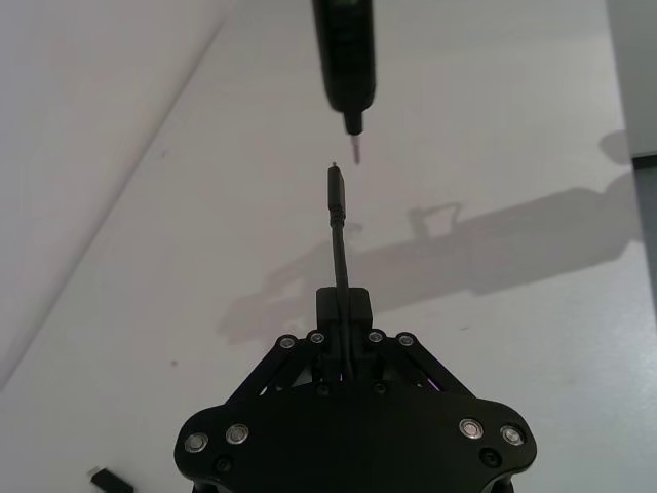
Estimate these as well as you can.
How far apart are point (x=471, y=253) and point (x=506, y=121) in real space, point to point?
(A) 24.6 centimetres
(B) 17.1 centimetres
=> B
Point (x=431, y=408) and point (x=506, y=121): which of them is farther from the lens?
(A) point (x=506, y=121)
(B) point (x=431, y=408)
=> A
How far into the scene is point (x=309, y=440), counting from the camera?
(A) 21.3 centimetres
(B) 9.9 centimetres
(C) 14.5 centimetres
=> B
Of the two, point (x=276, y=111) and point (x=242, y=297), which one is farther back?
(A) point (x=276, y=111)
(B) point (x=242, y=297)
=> A
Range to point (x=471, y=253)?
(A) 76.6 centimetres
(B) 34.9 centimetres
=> B
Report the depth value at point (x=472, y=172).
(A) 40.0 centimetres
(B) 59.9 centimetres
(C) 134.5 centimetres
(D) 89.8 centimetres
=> A
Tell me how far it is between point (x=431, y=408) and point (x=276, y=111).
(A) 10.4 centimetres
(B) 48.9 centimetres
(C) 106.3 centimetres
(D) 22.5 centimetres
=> B
